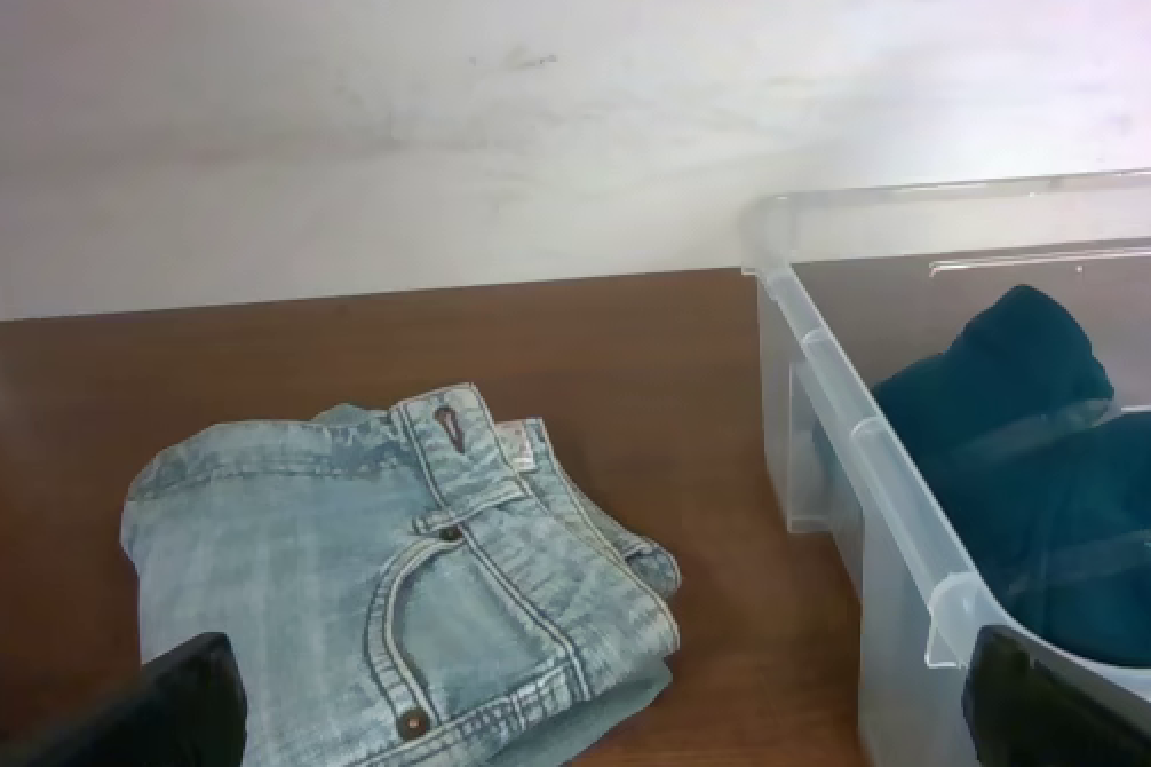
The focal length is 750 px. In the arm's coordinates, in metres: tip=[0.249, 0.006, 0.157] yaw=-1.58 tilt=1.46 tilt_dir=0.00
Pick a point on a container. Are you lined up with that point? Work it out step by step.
Container: at (882, 532)
Going straight down, the gripper lands: below the picture
Error right in the picture ≈ 0.061 m
Error up in the picture ≈ 0.070 m
Picture right, in the arm's axes = (cos(yaw), sin(yaw)) = (cos(-1.58), sin(-1.58)) = (-0.009, -1.000)
Picture up, in the arm's axes = (-sin(yaw), cos(yaw)) = (1.000, -0.009)
Move = error right × picture right + error up × picture up = 0.061 × (-0.009, -1.000) + 0.070 × (1.000, -0.009) = (0.069, -0.062) m
New position = tip + move = (0.249, 0.006) + (0.069, -0.062) = (0.318, -0.056) m
Distance to move = √(0.069² + (-0.062)²) = 0.093 m
Lined up (within 0.02 m)? 0.093 ≥ 0.02, so no
